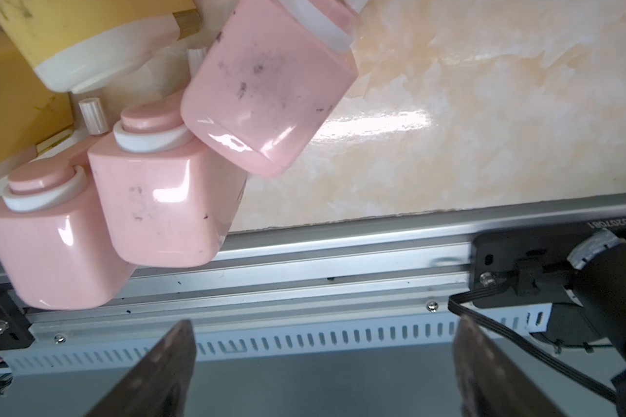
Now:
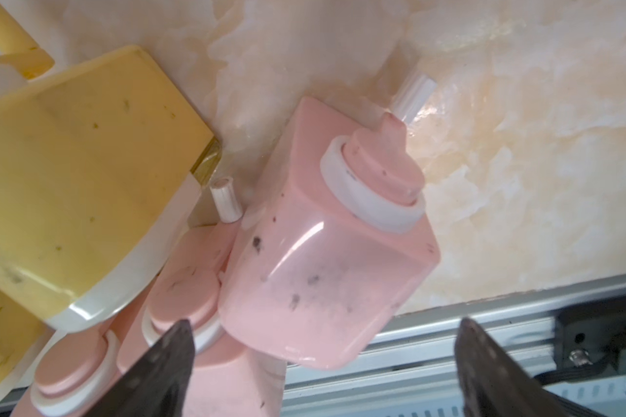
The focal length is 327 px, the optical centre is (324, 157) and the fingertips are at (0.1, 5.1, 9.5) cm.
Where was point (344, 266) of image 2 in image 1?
[282, 58]
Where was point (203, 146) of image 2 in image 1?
[186, 7]
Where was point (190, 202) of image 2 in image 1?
[169, 30]
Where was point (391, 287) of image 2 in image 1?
[317, 89]
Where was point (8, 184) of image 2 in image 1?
out of view
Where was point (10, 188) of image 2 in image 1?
out of view
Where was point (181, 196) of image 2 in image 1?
[162, 21]
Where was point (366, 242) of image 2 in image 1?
[301, 38]
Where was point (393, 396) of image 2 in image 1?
[326, 309]
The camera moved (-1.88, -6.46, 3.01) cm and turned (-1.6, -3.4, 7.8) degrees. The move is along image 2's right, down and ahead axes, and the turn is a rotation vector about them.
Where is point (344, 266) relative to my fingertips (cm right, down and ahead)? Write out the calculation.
Match in image 1: (282, 58)
Lens distortion: small, but non-square pixels can throw off triangulation
Depth by eye ~ 9.3 cm
Right of the camera ~ 0.6 cm
Down from the camera ~ 2.9 cm
Offset = (right, down, depth) - fingertips = (0.6, 2.9, 9.3) - (0.1, 5.1, 9.5) = (0.5, -2.2, -0.2) cm
Between the fingers? no
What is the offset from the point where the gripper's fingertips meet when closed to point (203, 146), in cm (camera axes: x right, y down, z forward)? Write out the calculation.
Match in image 1: (186, 7)
Lens distortion: small, but non-square pixels can throw off triangulation
Depth by eye ~ 14.1 cm
Right of the camera = (x - centre x) * depth / focal length = (203 - 324) * 14.1 / 327 = -5.2 cm
Down from the camera = (y - centre y) * depth / focal length = (146 - 157) * 14.1 / 327 = -0.5 cm
Offset = (right, down, depth) - fingertips = (-5.2, -0.5, 14.1) - (0.1, 5.1, 9.5) = (-5.3, -5.6, 4.6) cm
Between the fingers? no
